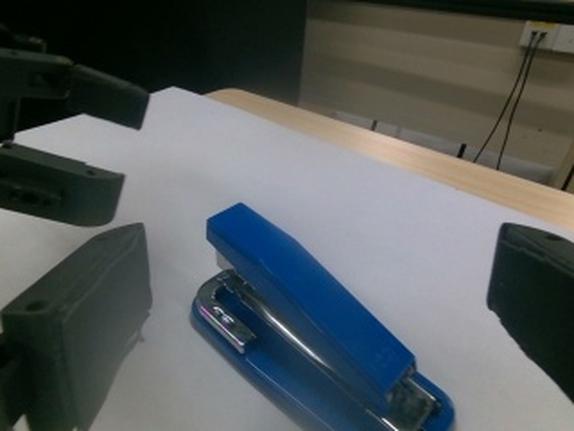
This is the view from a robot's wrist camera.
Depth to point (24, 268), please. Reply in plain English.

It's roughly 24 cm from the lens.

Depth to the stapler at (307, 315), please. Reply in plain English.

It's roughly 16 cm from the lens.

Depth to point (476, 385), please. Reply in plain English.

It's roughly 18 cm from the lens.

